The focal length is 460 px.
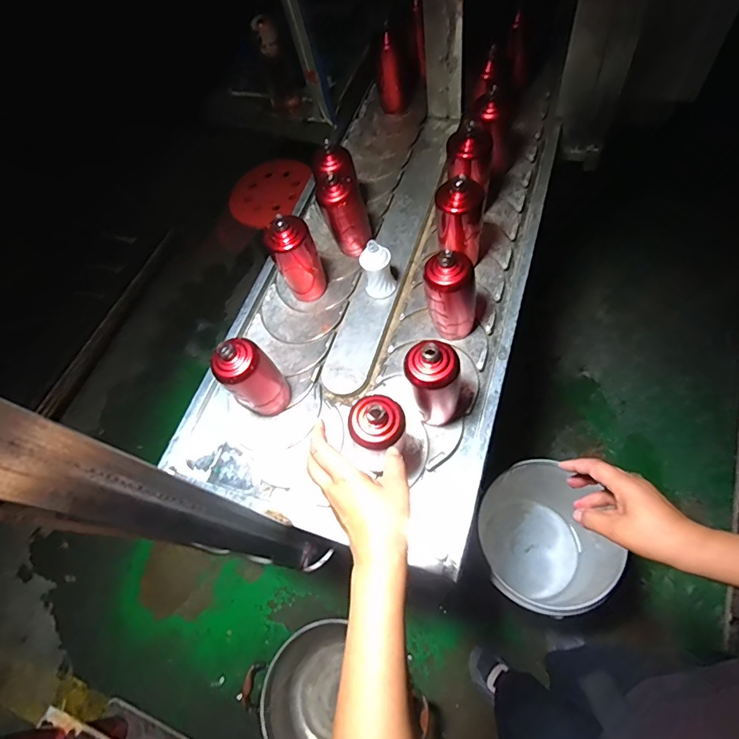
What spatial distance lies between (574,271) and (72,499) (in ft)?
5.84

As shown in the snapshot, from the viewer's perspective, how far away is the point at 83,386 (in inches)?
69.43

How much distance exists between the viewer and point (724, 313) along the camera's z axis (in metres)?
1.39

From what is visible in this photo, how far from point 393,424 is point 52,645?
5.651 ft

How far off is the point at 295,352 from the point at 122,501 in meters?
0.53

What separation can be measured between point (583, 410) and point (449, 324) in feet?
2.97

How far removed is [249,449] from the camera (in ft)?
2.69

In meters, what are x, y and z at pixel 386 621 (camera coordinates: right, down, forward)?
(0.014, 0.202, 0.369)

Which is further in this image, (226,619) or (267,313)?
(226,619)

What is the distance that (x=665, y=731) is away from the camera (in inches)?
14.40

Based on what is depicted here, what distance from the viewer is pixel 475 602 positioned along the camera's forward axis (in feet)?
4.02

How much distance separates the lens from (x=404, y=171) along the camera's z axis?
1070 millimetres

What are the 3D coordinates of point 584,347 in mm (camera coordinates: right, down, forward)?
(718, -73, 1535)

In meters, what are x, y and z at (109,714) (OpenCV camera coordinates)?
(-0.656, 0.867, 1.159)

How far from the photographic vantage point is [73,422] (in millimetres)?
1727

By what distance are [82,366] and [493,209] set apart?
1.60 m

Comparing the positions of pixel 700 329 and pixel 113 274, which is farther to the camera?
pixel 113 274

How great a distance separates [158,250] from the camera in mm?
1881

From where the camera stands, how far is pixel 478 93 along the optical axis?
1065mm

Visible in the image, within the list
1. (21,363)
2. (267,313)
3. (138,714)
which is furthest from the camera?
(21,363)

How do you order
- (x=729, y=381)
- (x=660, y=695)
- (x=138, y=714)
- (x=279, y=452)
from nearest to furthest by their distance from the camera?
(x=660, y=695) → (x=279, y=452) → (x=138, y=714) → (x=729, y=381)

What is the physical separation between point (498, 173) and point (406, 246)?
27.9cm
